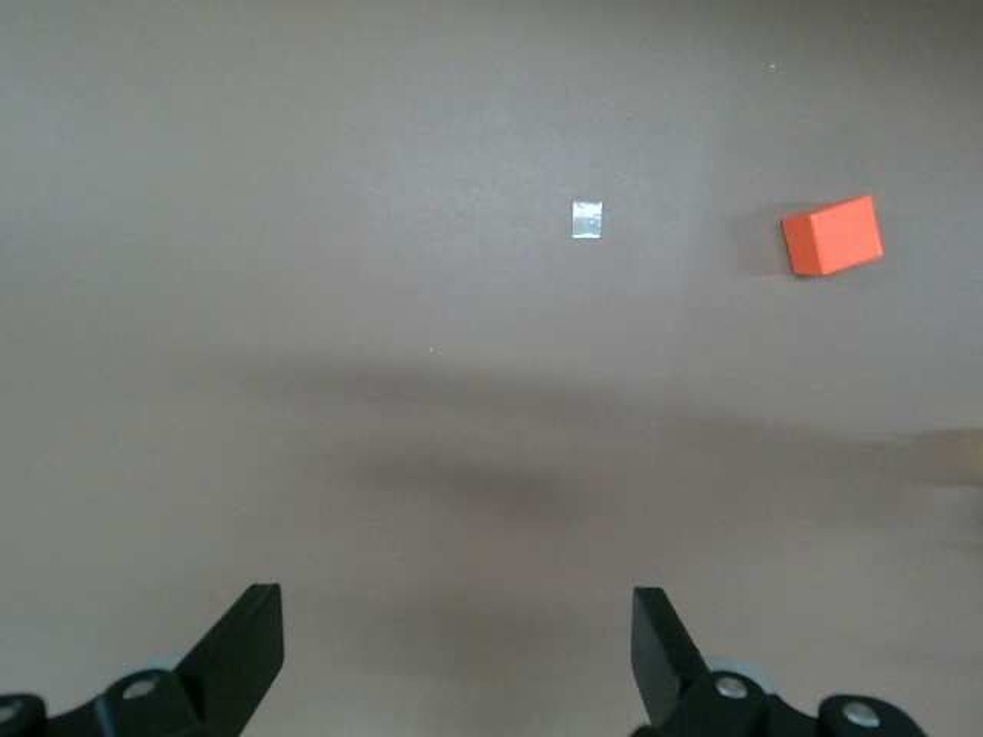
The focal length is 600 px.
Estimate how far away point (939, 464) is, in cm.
54.1
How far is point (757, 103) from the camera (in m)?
0.485
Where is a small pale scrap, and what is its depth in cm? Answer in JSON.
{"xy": [589, 218], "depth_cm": 50.0}
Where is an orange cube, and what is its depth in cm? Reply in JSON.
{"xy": [834, 237], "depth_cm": 45.6}
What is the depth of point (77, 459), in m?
0.536
